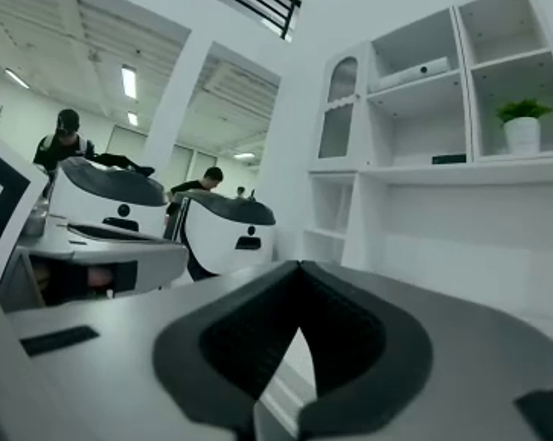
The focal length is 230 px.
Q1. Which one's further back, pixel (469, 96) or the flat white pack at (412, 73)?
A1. flat white pack at (412, 73)

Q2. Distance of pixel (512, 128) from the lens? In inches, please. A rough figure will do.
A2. 15

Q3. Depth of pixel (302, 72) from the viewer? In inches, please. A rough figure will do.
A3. 65

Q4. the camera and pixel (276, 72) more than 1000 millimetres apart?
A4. Yep

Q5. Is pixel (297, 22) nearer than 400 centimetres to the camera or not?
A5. Yep

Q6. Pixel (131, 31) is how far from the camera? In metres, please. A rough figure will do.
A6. 1.90

